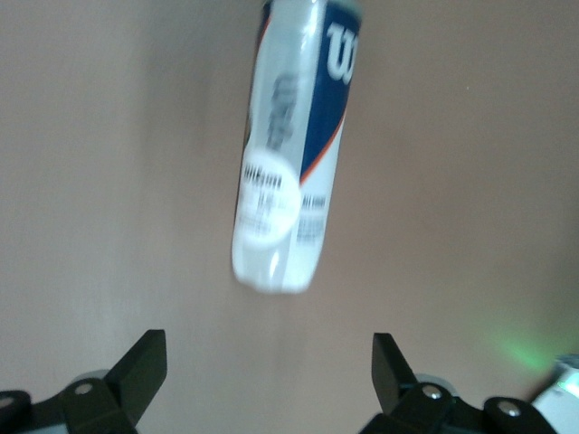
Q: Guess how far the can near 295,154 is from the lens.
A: 0.247 meters
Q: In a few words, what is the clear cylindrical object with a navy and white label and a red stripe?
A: A tube of Wilson balls
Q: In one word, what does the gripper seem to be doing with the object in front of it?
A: Grasping
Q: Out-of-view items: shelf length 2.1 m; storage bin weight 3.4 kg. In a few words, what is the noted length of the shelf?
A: 2.1 m
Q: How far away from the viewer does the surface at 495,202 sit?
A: 0.409 meters
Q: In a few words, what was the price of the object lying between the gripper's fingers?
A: Can't tell from the photo
